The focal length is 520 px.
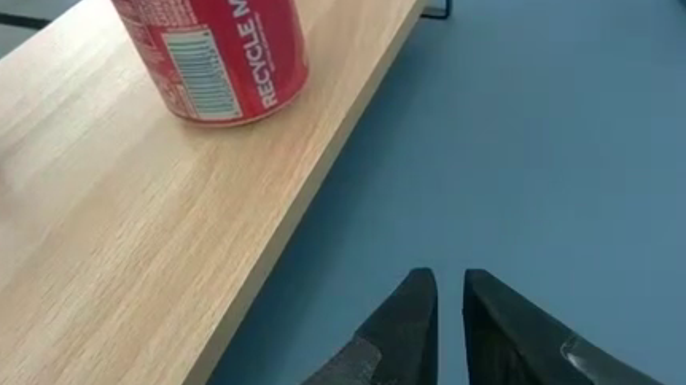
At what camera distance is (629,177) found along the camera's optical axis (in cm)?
23.7

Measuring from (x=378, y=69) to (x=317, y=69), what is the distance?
2.9 centimetres

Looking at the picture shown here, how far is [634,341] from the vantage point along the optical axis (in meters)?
0.180

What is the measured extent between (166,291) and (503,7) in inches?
11.81

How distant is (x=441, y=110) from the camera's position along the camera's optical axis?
290 millimetres

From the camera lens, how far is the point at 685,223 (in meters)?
0.214

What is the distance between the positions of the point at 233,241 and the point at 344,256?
6.0 cm

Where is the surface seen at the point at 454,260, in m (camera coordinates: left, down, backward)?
(-0.048, 0.029, -0.217)

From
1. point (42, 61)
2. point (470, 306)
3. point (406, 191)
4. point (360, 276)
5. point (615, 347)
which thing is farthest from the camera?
point (42, 61)

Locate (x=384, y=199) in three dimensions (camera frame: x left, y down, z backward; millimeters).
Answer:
(-20, 4, -247)

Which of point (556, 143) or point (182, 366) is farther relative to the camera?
point (556, 143)

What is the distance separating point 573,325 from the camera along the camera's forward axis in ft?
0.617

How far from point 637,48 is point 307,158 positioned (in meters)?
0.234

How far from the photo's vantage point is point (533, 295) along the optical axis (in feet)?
0.656

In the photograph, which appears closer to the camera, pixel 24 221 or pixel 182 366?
pixel 182 366

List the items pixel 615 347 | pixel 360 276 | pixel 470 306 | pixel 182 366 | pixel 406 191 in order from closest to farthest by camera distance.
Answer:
pixel 470 306 < pixel 182 366 < pixel 615 347 < pixel 360 276 < pixel 406 191

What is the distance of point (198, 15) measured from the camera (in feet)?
0.621

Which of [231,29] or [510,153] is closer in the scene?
[231,29]

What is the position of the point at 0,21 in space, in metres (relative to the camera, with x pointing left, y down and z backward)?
(1.343, -0.675, -2.203)

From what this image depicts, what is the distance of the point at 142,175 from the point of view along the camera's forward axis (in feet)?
0.685

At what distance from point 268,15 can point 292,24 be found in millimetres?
16

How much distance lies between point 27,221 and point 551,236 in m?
0.206

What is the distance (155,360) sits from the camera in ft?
0.503
